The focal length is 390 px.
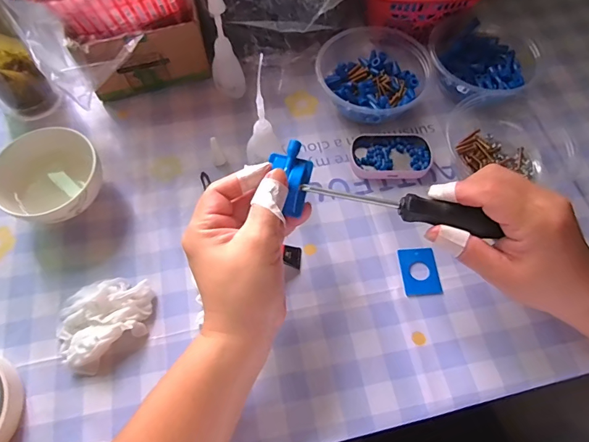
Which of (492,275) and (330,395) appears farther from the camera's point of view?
(330,395)

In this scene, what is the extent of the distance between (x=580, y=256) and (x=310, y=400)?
0.703 ft

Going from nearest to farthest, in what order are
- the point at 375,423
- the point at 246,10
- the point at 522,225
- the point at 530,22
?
the point at 522,225
the point at 375,423
the point at 246,10
the point at 530,22

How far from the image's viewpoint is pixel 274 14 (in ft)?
1.248

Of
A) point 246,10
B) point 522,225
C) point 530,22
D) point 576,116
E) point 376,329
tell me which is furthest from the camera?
point 530,22

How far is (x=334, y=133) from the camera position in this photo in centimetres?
41.0

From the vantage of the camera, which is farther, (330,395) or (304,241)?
(304,241)

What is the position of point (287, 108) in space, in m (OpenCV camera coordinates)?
(-0.008, -0.123, 0.424)

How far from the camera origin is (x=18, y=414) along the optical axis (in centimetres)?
29.2

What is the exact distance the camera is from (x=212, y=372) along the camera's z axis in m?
0.238

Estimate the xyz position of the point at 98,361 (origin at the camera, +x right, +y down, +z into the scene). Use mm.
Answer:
(-156, 111, 308)

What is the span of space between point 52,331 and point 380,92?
1.254 feet

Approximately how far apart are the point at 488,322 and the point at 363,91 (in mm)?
256

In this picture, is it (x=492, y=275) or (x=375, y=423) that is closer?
(x=492, y=275)

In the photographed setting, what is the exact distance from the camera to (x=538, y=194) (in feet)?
0.832

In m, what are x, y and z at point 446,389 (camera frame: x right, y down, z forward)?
(0.120, 0.133, 0.305)

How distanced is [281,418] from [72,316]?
185 millimetres

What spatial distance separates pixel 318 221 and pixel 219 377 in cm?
17.4

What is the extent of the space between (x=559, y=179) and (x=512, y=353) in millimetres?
186

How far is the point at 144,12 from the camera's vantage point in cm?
36.2

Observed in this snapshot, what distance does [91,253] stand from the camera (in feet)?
1.157

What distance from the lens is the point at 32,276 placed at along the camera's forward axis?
0.342m

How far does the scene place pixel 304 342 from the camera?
0.320 metres
